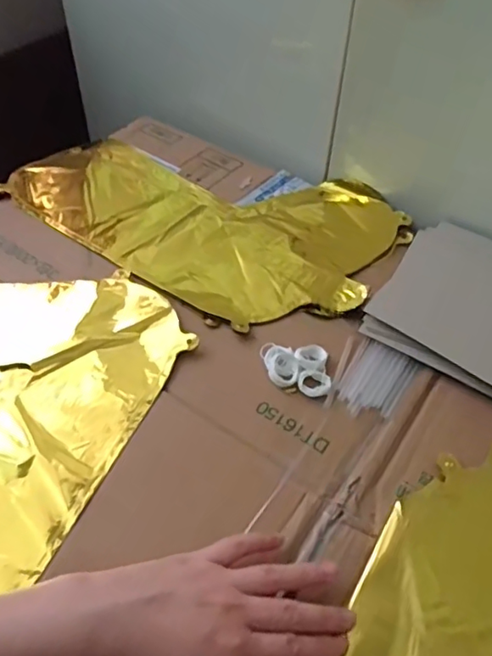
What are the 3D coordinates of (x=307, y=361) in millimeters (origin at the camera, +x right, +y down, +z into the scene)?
(52, 28, 480)

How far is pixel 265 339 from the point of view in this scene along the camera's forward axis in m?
0.503

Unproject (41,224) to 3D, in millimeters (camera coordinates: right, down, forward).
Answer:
(-215, -109, 598)

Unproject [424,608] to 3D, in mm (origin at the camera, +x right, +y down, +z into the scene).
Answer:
(112, 176, 357)

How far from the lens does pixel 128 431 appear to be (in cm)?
43.7

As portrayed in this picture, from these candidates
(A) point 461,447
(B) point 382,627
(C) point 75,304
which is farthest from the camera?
(C) point 75,304

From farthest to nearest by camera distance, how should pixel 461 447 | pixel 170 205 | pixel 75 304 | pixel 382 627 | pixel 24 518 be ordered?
pixel 170 205
pixel 75 304
pixel 461 447
pixel 24 518
pixel 382 627

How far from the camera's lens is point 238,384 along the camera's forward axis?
46.9cm

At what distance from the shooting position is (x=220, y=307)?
52.5 cm

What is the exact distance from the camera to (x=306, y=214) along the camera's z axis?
62.8 centimetres

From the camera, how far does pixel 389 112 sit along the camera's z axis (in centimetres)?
67.1

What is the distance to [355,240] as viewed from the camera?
1.957 feet

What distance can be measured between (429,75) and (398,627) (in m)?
0.577

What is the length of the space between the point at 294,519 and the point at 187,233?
32.0 centimetres

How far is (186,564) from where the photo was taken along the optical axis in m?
0.346

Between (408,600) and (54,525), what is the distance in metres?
0.239

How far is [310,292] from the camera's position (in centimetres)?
54.0

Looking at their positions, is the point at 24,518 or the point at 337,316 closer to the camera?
the point at 24,518

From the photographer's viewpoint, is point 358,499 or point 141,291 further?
point 141,291

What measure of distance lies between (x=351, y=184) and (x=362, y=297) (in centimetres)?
19.6

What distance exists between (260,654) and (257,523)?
93 millimetres

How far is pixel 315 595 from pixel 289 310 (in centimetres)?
24.8

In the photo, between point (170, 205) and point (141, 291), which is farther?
point (170, 205)
